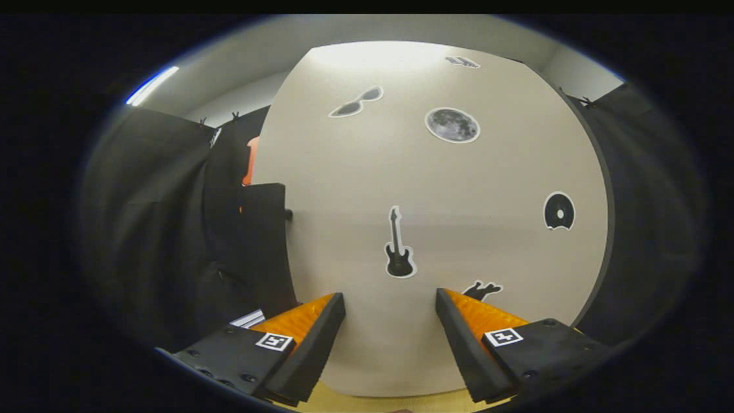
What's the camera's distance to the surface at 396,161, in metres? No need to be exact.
0.15 metres.
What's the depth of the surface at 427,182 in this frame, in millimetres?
144 millimetres.
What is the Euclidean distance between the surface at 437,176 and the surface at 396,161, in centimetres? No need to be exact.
3 centimetres.
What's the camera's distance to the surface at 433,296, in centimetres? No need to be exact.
13 centimetres.
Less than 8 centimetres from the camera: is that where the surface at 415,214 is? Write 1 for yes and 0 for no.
0
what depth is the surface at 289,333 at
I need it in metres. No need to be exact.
0.08 metres.
